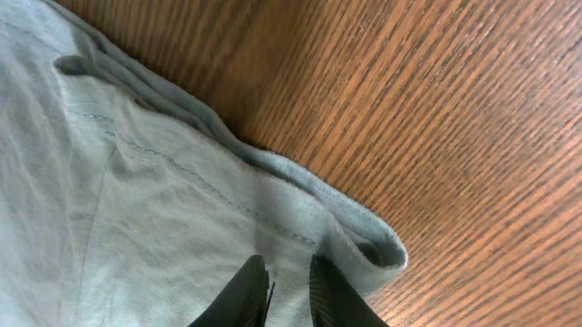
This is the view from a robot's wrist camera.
> Relative to where the hand is now, is the fabric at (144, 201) left or right?
Left
> Looking down the gripper's axis, how far ahead of the tips is the fabric (mm)?
27 millimeters
